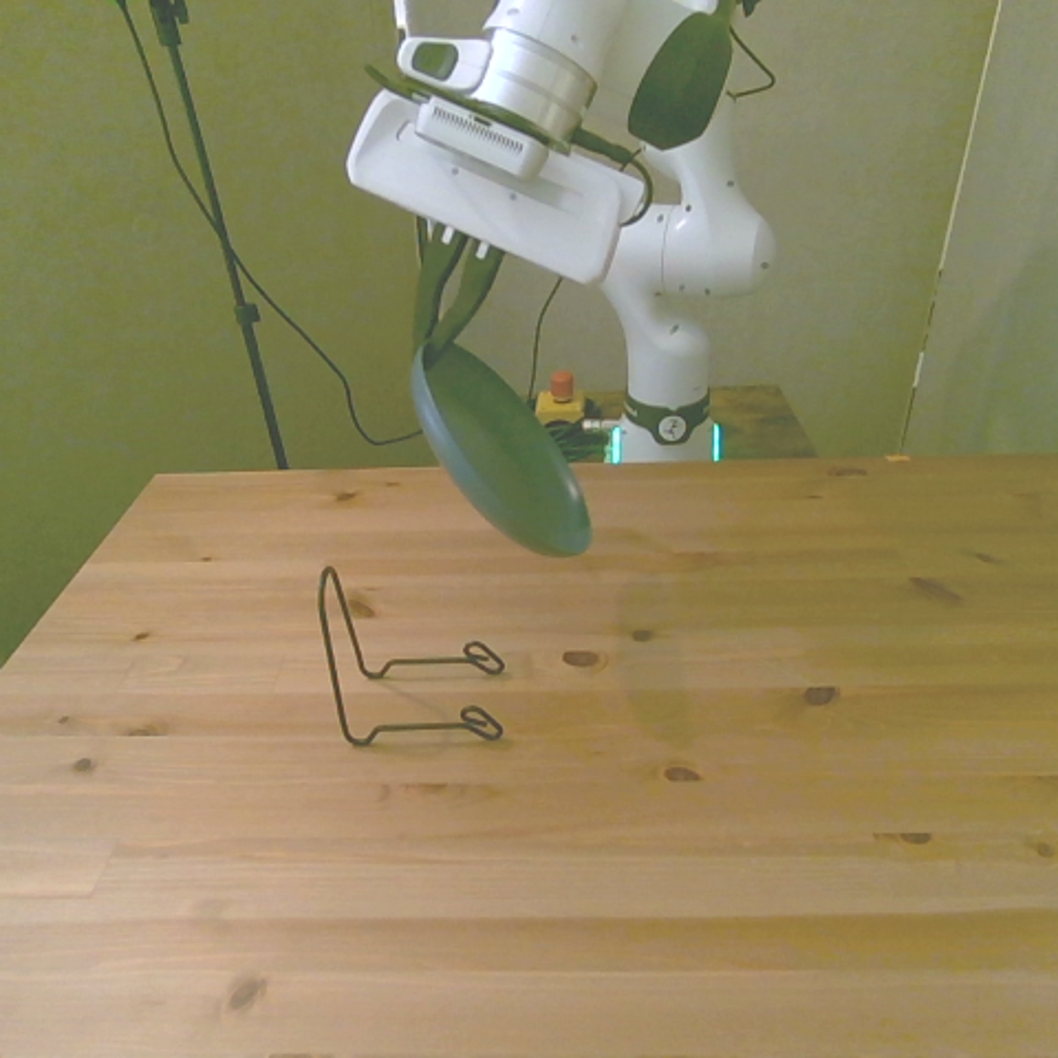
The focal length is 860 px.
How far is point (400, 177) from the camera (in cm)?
60.9
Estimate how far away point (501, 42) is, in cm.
56.1
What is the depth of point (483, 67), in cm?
56.6
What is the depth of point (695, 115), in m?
0.656
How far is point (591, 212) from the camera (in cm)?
59.2
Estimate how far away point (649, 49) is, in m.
0.629
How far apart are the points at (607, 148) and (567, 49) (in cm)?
6.7
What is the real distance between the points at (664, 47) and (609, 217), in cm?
14.9
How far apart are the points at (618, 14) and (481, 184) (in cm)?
14.0
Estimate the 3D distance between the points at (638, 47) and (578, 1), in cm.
9.1
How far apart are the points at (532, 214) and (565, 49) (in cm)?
10.3
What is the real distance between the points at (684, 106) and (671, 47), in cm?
4.1
